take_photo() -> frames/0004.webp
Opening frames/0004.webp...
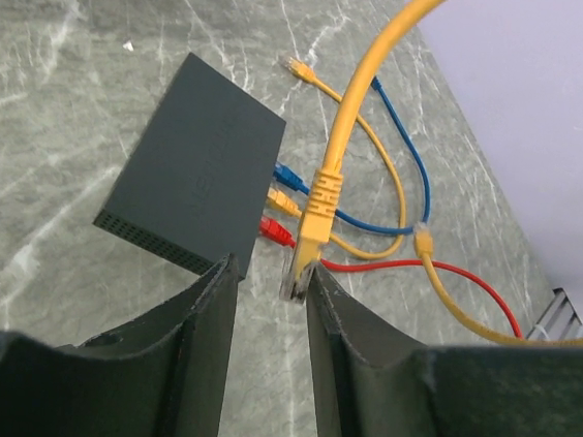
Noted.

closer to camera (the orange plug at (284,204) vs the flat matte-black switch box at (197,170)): the flat matte-black switch box
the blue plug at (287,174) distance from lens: 0.348 m
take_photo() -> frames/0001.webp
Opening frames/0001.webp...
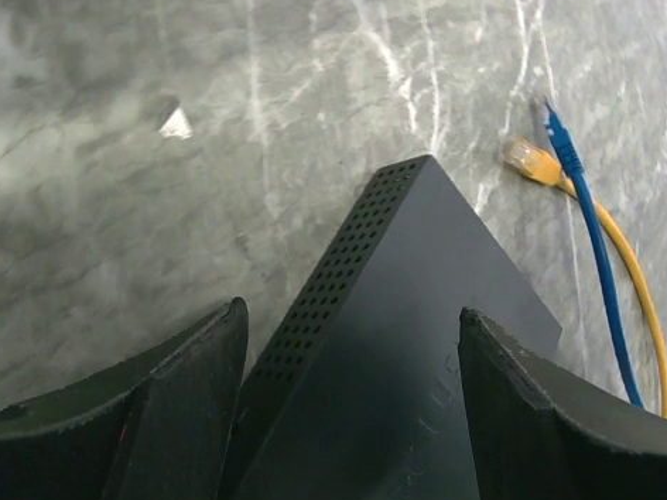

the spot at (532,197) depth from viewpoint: 0.262 m
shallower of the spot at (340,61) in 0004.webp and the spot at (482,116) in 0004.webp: the spot at (340,61) in 0004.webp
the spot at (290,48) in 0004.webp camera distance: 0.457 m
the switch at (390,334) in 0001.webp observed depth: 0.161 m
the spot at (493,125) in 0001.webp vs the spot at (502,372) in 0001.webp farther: the spot at (493,125) in 0001.webp
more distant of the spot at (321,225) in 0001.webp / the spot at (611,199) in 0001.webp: the spot at (611,199) in 0001.webp
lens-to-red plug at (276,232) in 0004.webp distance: 0.316 m
